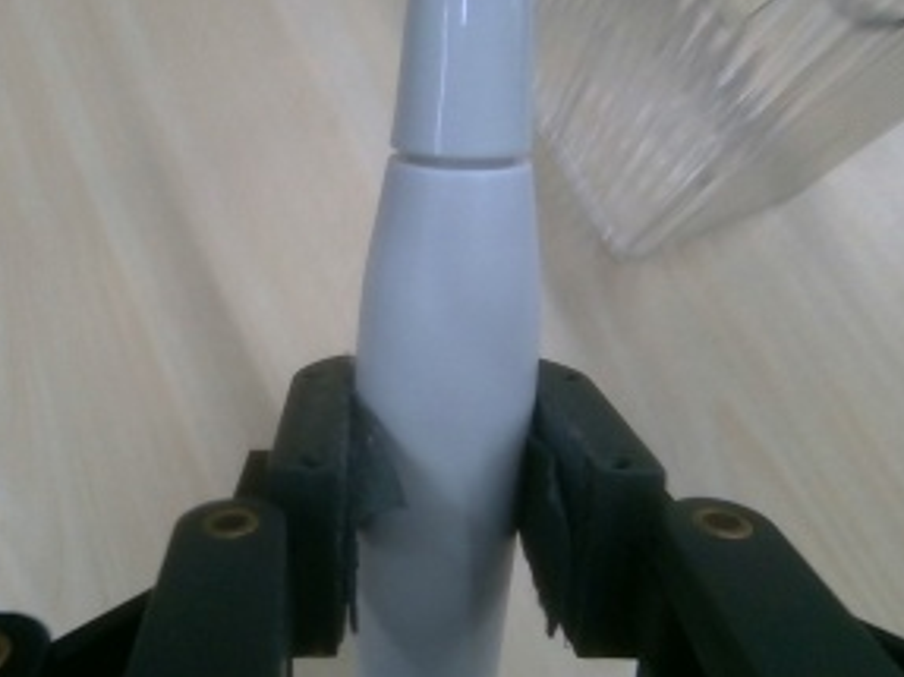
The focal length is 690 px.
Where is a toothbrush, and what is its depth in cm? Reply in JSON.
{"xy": [448, 325], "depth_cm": 8.1}
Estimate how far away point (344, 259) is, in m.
0.21
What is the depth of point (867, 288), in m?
0.22
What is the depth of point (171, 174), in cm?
21.3
